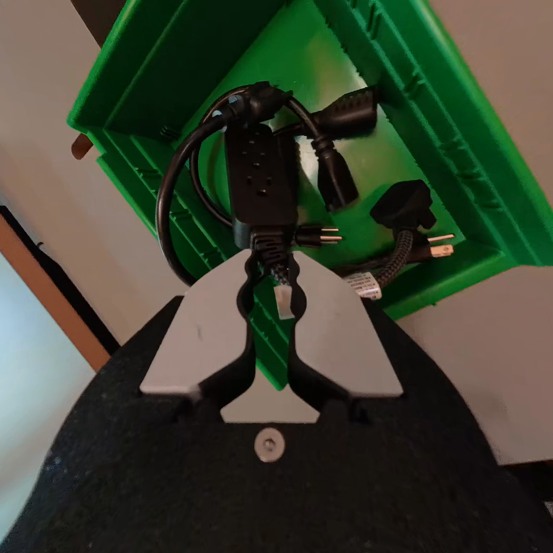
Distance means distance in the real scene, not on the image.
Q: Now find how far the spot at (547,153) is from the spot at (318,300).
A: About 25.3 centimeters.
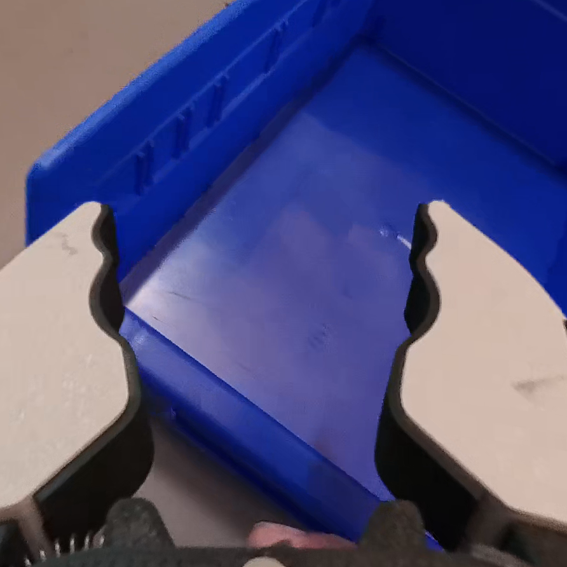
Q: Now find how far the spot at (306,546) is from the spot at (171,381).
A: About 8.6 centimeters.
